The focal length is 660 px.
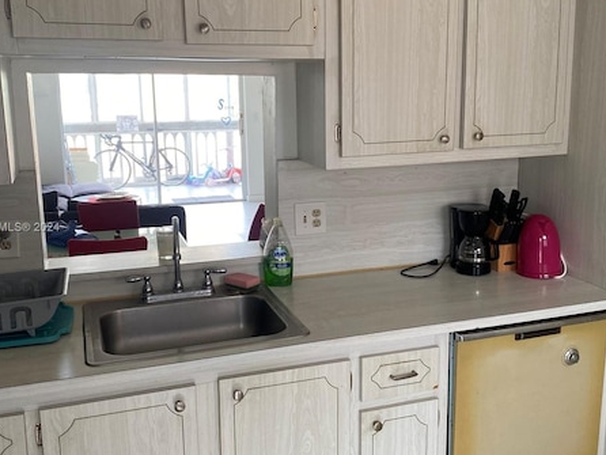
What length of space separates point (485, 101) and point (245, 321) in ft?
3.63

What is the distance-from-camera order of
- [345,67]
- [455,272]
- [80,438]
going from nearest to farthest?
[80,438] → [345,67] → [455,272]

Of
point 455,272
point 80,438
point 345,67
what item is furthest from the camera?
point 455,272

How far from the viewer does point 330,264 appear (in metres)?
2.48

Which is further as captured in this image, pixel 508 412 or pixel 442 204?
pixel 442 204

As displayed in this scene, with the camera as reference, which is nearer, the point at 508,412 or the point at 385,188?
the point at 508,412

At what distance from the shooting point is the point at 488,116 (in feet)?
7.29

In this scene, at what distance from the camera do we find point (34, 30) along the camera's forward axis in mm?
1778

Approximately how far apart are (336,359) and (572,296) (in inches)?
34.6

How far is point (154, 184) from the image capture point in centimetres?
338

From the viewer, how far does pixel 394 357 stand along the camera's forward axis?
1952 mm

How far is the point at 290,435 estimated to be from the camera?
6.18 ft

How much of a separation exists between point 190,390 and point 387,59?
1156 millimetres

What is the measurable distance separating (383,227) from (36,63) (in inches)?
52.0

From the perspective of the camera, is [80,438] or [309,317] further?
[309,317]

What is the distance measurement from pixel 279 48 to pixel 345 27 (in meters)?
0.22

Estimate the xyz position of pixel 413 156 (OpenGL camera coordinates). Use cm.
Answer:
(37, 23, -218)

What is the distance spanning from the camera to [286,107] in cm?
235

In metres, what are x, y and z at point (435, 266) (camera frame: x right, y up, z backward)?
(0.51, -0.15, -2.56)

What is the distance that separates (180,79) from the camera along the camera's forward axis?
8.13 feet

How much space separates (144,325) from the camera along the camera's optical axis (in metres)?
2.23

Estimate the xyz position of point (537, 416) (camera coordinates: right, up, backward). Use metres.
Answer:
(0.77, -0.62, -2.16)

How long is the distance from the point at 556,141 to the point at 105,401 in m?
1.71
